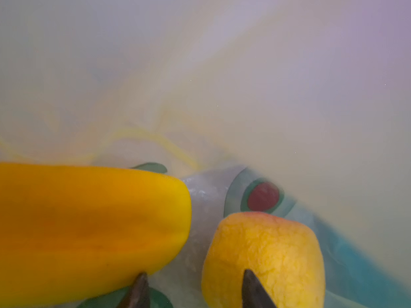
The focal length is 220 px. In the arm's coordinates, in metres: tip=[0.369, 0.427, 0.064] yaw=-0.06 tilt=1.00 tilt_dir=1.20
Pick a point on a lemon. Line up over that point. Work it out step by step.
Lemon: at (262, 258)
Where the gripper would land: (159, 281)
Offset right in the picture ≈ 0.032 m
Offset up in the picture ≈ 0.009 m
Picture right, in the arm's axes = (cos(yaw), sin(yaw)) = (cos(-0.06), sin(-0.06)) = (0.998, -0.060)
Picture up, in the arm's axes = (-sin(yaw), cos(yaw)) = (0.060, 0.998)
Move = offset right · picture right + offset up · picture up = 0.032 · (0.998, -0.060) + 0.009 · (0.060, 0.998) = (0.032, 0.007) m
New position = tip + move = (0.369, 0.427) + (0.032, 0.007) = (0.401, 0.434) m
Length of the move = √(0.032² + 0.007²) = 0.033 m
Already lined up (within 0.02 m)? 0.033 ≥ 0.02, so no
